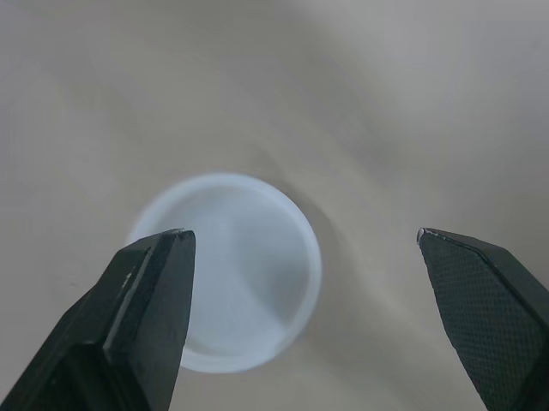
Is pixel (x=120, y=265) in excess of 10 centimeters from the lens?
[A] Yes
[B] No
B
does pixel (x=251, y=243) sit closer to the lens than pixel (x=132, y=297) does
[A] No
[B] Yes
A
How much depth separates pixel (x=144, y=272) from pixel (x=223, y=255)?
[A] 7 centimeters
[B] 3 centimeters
A
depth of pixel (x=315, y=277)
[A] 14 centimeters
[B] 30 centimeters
A
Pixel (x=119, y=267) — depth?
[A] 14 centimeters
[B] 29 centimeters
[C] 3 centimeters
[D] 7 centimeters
D
